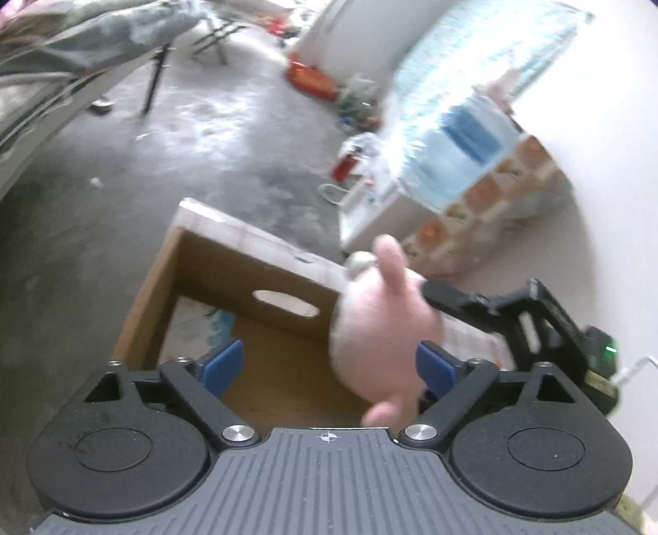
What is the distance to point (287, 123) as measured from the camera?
1.459 metres

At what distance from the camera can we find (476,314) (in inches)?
6.54

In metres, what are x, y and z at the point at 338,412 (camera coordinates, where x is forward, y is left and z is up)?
(0.351, -0.010, -0.173)

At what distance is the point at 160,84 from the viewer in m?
1.098

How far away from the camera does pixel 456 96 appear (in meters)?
0.768

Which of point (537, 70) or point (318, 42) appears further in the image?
point (318, 42)

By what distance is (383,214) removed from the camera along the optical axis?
0.979 metres

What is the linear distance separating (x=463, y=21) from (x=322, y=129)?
112.1cm

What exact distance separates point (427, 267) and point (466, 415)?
0.807 m

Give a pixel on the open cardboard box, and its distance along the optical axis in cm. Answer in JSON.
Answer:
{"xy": [246, 271], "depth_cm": 30.0}

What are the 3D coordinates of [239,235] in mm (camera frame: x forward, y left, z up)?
(420, 127, 51)

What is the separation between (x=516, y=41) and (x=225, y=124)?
1.342 m

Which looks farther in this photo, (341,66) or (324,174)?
(341,66)

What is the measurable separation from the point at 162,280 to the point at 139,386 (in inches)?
7.48

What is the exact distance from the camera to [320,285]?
311mm

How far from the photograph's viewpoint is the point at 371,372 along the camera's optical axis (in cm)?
19.5

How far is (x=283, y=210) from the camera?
1111mm

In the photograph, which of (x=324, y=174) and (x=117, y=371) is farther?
(x=324, y=174)
